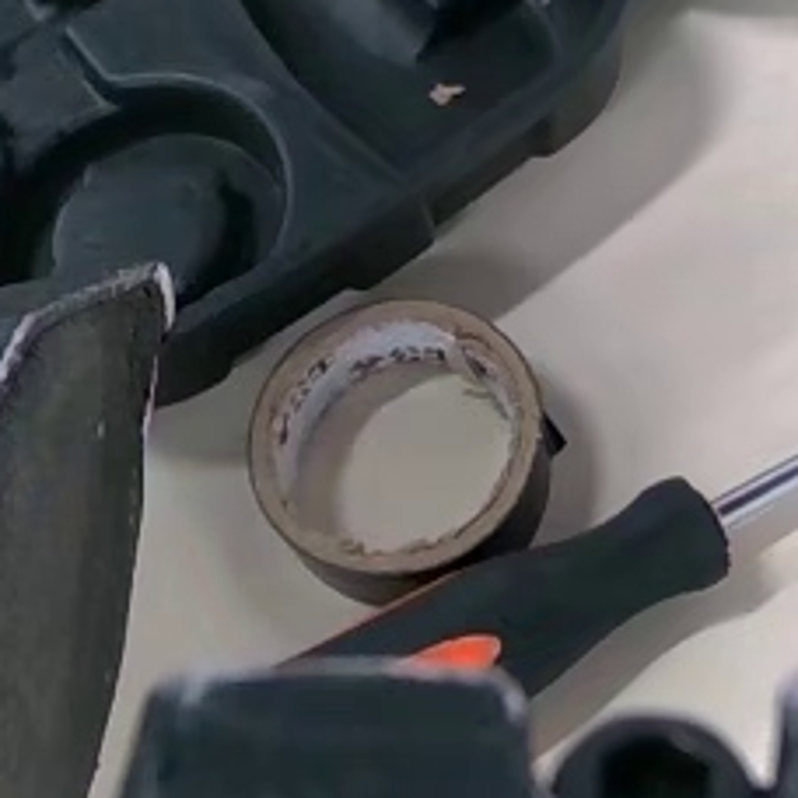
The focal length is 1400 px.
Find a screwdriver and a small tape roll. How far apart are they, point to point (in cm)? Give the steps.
Screwdriver: at (533, 610), depth ≈ 20.5 cm
Small tape roll: at (393, 337), depth ≈ 24.1 cm
Difference across the image ≈ 4.5 cm
Depth difference = 24.1 − 20.5 = 3.6 cm
Straight-line distance = √(difference across the image² + depth difference²) = √(4.5² + 3.6²) = 5.8 cm
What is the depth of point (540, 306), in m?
0.25
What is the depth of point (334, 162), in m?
0.25
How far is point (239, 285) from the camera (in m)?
0.23
